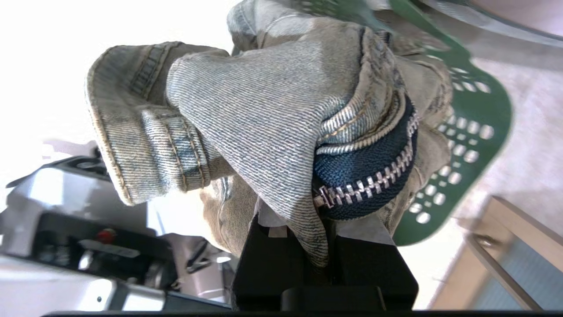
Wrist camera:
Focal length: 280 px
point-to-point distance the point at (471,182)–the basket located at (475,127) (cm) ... 8.2
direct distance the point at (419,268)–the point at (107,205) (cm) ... 80.0
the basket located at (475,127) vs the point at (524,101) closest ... basket located at (475,127)
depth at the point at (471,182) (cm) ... 41.1
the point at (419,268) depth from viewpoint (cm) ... 80.7
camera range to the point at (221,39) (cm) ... 66.0
